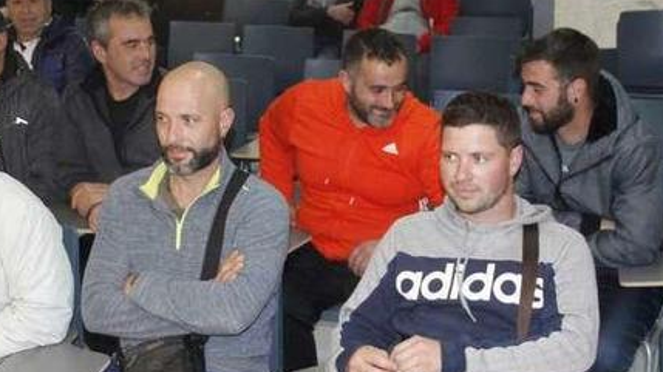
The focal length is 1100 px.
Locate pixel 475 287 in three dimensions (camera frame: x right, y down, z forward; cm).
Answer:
(32, 23, 245)

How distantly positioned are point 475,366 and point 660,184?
112cm

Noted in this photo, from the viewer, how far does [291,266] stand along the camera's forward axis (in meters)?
3.43

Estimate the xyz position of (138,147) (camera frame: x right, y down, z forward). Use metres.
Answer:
(-0.64, -0.13, 3.66)

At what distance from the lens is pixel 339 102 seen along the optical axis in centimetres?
348

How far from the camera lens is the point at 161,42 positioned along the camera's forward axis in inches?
289

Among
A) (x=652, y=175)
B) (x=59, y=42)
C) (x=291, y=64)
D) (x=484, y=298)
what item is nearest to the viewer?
(x=484, y=298)

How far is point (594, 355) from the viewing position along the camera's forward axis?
2.36 metres

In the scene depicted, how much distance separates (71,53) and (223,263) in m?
2.31

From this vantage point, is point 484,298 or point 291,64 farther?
point 291,64

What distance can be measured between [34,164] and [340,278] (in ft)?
3.65

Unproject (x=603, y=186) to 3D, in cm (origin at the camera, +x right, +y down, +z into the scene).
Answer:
(79, 0, 321)

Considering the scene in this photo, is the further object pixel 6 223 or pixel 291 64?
pixel 291 64

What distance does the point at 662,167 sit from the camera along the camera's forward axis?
3180 millimetres

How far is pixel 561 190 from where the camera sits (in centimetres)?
326

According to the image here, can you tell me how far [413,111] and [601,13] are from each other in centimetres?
276

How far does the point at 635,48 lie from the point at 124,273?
3529mm

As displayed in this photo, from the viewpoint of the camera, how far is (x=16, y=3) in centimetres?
469

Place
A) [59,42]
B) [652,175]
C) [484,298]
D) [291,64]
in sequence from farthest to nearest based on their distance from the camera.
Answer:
1. [291,64]
2. [59,42]
3. [652,175]
4. [484,298]

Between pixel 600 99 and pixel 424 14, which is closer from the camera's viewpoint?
pixel 600 99

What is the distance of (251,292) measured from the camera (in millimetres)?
2565

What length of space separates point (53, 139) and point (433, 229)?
164 centimetres

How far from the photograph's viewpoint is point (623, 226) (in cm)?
305
